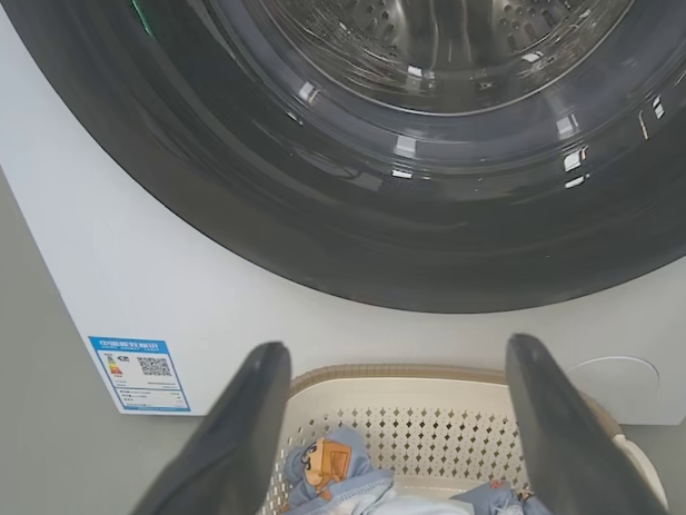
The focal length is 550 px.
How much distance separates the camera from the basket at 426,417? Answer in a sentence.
Seen from the camera, the basket at 426,417 lies at a depth of 48.1cm.
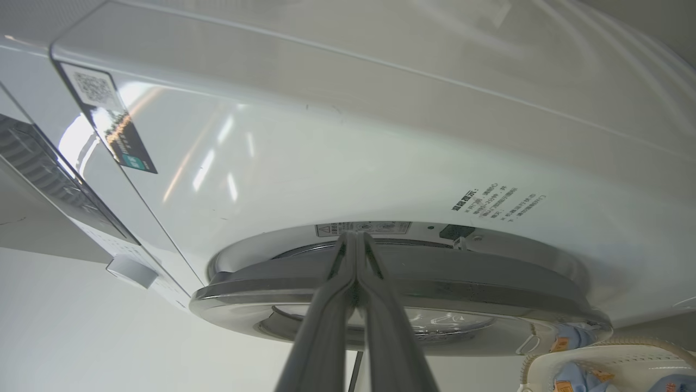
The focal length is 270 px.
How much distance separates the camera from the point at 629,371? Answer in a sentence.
Seen from the camera, the point at 629,371 lies at a depth of 35.0cm.
